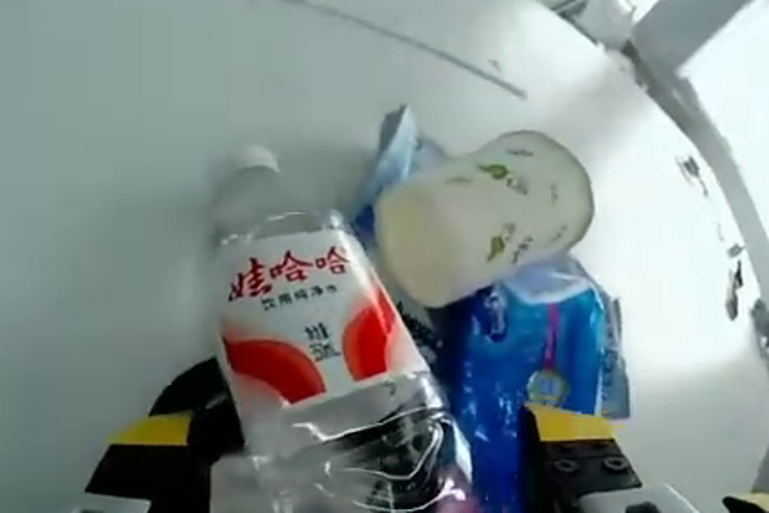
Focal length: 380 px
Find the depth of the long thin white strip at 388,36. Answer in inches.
11.9 inches or so.

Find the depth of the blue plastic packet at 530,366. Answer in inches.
6.2 inches or so.

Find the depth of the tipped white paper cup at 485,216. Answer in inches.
5.3 inches or so.

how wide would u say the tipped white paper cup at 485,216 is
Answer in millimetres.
Just about 54 millimetres.

